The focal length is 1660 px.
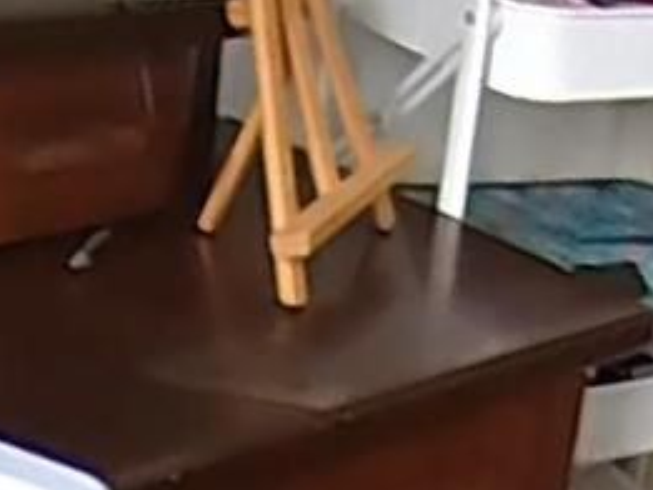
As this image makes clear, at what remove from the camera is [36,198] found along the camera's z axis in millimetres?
1064

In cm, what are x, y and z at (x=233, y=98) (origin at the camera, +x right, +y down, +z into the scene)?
(-7.7, -12.3, 139.8)

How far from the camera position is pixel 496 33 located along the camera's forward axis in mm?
1187

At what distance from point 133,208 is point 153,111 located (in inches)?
2.82

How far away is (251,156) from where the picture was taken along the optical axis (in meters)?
1.084

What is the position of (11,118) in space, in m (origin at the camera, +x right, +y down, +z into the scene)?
(-0.195, -0.078, 1.037)

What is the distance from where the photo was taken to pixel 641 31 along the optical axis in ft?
3.975

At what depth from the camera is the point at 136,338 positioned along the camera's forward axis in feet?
3.267

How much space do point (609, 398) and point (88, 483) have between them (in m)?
0.833

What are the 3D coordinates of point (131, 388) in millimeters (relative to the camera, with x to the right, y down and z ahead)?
(-105, 78, 910)

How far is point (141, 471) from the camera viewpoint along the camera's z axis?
0.894 meters

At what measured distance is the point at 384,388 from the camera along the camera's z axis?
934mm

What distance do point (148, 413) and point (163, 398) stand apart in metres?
0.012

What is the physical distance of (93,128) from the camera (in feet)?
3.522

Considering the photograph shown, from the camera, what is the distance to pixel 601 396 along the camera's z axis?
130.9 centimetres
